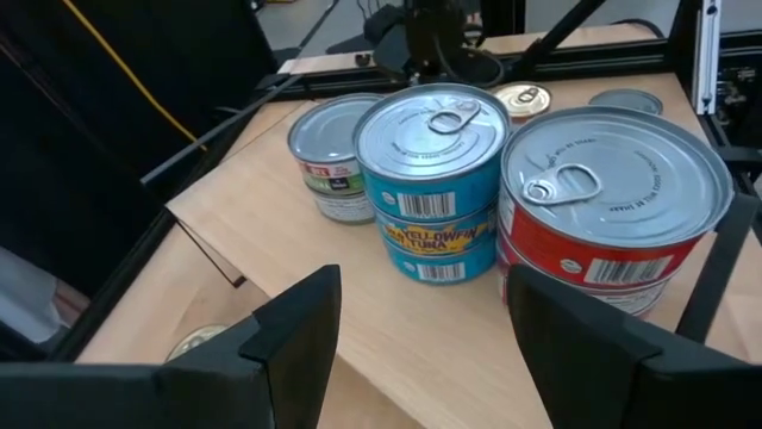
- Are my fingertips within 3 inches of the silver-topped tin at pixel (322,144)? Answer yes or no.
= No.
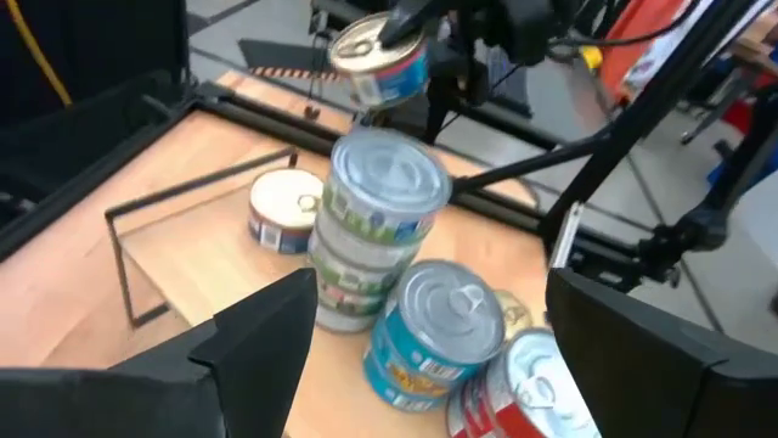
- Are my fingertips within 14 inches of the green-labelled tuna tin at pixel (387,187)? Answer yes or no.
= Yes.
